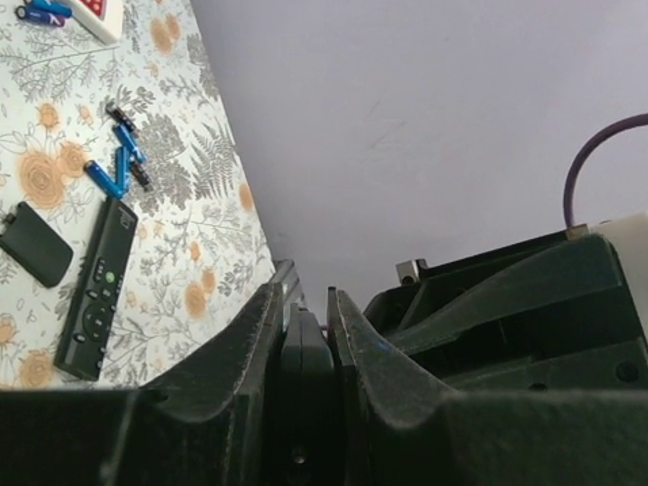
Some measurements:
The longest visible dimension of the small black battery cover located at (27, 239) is 5.7 cm.
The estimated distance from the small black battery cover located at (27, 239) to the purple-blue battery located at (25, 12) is 18.0 cm.
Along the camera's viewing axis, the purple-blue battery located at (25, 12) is 40.7 cm out.
